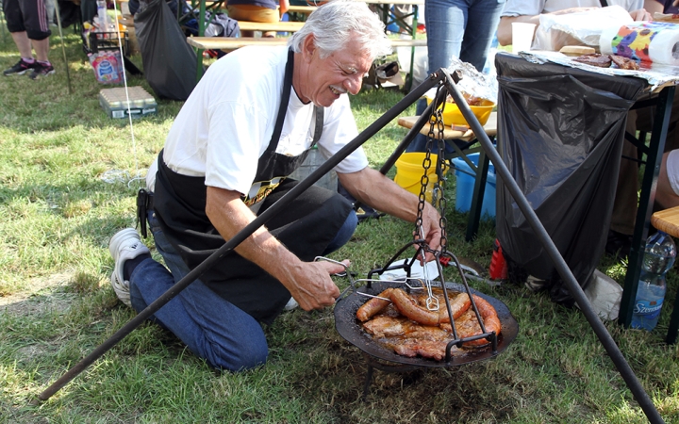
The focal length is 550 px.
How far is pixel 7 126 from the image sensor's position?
18.2ft

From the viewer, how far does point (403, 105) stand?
1791mm

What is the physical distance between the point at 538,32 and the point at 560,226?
130 centimetres

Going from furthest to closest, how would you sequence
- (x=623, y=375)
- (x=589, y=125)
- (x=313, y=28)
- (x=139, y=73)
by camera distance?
(x=139, y=73)
(x=589, y=125)
(x=313, y=28)
(x=623, y=375)

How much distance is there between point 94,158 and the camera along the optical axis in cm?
492

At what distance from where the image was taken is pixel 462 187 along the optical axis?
4188mm

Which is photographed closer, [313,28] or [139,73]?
[313,28]

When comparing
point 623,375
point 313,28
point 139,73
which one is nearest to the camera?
point 623,375

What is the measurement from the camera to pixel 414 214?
266 cm

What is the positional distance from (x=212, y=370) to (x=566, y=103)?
2.10 meters

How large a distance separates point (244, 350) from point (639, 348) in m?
1.93

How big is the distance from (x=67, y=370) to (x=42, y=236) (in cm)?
139

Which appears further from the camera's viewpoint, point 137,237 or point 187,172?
point 137,237

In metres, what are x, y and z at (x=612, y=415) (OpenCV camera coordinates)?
(1.14, 0.85, 2.30)

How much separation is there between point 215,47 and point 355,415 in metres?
4.82

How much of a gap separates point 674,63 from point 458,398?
191cm

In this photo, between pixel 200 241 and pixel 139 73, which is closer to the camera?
pixel 200 241

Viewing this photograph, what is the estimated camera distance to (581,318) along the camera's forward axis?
118 inches

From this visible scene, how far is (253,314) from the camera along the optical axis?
259cm

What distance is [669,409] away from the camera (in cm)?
234

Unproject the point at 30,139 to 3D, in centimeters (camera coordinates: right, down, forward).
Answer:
(-290, -68, 520)

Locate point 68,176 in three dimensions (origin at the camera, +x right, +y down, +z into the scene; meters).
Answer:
(-2.19, -0.29, 4.48)

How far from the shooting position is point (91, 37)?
8039 millimetres
